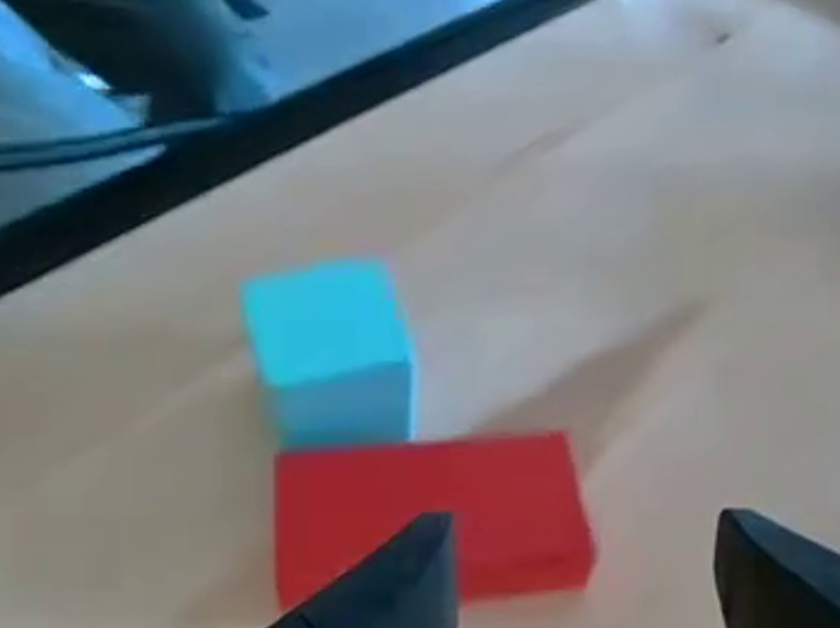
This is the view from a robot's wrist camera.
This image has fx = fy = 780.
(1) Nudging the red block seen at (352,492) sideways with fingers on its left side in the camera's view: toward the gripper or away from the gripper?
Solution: Toward the gripper.
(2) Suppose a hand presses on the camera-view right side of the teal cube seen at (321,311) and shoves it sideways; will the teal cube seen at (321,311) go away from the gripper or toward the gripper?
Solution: Away from the gripper.
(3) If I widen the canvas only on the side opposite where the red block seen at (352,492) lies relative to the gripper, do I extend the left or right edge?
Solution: Right.
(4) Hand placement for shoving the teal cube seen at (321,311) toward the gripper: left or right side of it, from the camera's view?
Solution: Left.
